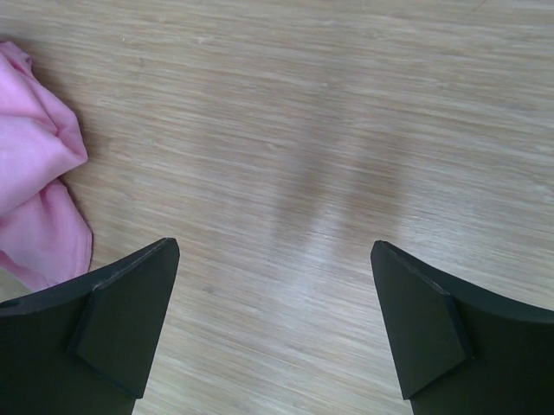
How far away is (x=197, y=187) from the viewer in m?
0.27

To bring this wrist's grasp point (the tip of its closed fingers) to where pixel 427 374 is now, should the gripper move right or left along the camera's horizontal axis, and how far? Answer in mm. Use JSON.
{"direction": "right", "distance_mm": 45}

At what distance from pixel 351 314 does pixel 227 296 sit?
0.323ft

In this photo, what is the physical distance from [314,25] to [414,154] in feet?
0.37

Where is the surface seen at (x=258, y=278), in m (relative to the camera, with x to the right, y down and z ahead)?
(-0.016, 0.056, 0.264)

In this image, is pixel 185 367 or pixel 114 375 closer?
pixel 114 375

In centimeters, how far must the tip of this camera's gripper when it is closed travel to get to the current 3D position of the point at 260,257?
11.5

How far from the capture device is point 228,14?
249 mm

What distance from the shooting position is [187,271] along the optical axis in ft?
0.92

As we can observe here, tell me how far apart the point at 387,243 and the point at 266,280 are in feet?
0.47

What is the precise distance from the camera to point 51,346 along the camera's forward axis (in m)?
0.07

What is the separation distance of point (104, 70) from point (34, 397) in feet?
0.92

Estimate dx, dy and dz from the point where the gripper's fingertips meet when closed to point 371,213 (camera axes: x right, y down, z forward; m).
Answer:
(0.068, -0.013, 0.087)

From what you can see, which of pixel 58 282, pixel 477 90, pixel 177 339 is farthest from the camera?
pixel 58 282

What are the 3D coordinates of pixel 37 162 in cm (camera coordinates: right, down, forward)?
(-19.5, -3.6, 27.1)

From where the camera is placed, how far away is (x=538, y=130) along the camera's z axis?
205 millimetres

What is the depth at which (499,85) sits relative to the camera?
0.21m

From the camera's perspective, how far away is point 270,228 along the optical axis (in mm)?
257

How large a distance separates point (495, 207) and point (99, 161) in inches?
12.06

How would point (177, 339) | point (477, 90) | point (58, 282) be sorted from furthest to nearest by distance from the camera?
point (58, 282)
point (177, 339)
point (477, 90)

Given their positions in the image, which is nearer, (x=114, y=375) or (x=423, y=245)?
(x=114, y=375)

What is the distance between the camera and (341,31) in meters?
0.23

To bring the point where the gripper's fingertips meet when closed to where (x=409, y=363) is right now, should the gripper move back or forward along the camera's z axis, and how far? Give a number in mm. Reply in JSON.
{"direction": "back", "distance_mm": 42}

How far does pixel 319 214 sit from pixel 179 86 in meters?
0.15

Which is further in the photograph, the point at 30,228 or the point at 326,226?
the point at 30,228

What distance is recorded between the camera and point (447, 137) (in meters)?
0.22

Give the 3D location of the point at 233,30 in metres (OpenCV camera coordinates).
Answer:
(-0.033, -0.131, 0.249)
